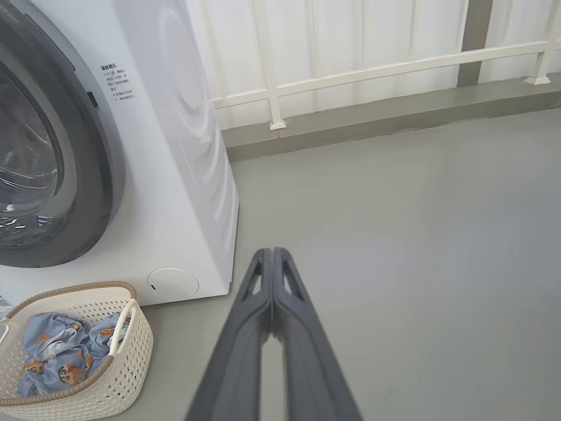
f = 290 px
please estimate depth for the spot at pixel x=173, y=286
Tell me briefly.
60.4 cm, roughly.
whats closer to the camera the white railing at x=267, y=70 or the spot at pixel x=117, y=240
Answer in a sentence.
The spot at pixel x=117, y=240 sits closer.
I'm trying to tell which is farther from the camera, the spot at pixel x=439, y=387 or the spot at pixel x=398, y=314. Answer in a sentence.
It's the spot at pixel x=398, y=314.
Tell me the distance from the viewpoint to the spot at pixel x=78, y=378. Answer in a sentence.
The depth is 48.9 cm.
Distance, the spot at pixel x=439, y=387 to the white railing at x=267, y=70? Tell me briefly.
About 112.9 cm apart.
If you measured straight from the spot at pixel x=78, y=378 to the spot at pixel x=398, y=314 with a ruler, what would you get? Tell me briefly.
60.0 cm or so.
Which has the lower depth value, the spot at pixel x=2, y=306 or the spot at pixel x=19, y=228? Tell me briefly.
The spot at pixel x=19, y=228, I think.
